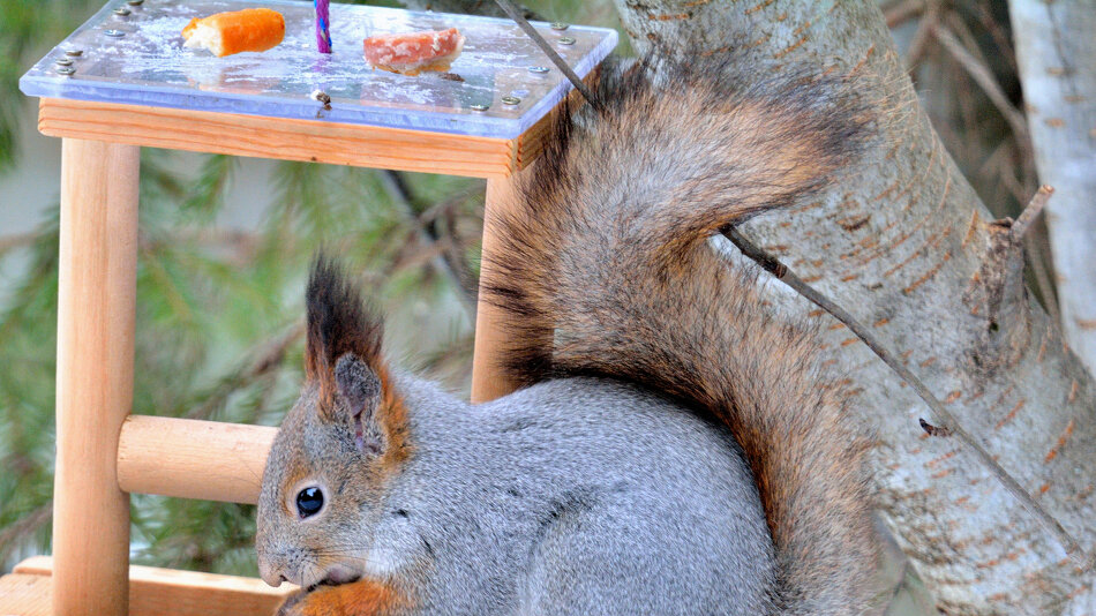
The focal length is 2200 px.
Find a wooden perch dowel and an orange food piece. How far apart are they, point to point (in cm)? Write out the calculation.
Wooden perch dowel: at (192, 458), depth ≈ 70.2 cm
Orange food piece: at (235, 31), depth ≈ 64.9 cm
Gap in the image plane ≈ 12.7 cm
Depth gap = 70.2 − 64.9 = 5.3 cm
Total distance = √(gap in the image plane² + depth gap²) = √(12.7² + 5.3²) = 13.8 cm
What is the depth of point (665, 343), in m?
0.67
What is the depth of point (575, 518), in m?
0.66
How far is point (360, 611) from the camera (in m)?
0.67
